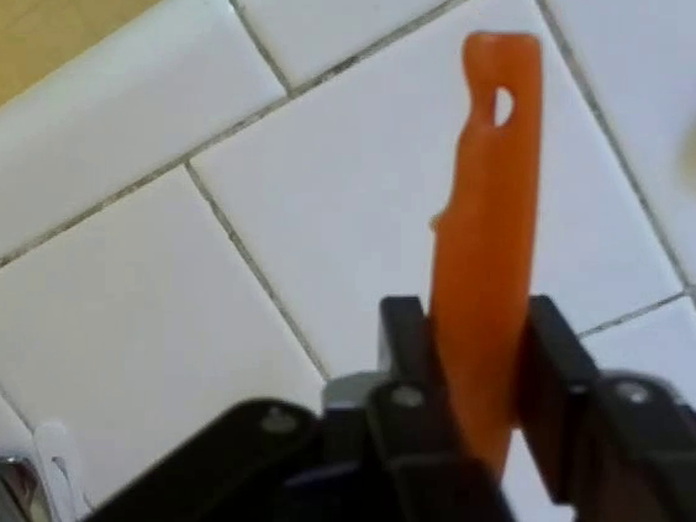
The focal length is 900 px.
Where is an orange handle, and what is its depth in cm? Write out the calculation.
Position in the image: (485, 225)
Opposite edges: (434, 248), (531, 257)
Apparent size = sqrt((531 - 434)**2 + (257 - 248)**2) = 97 px
Actual size ~ 1.7 cm
Distance from the camera = focal length * actual size / apparent size = 900 * 1.7 / 97 = 15.8 cm
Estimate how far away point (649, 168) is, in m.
0.246
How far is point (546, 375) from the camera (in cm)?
14.6
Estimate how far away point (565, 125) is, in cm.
24.6
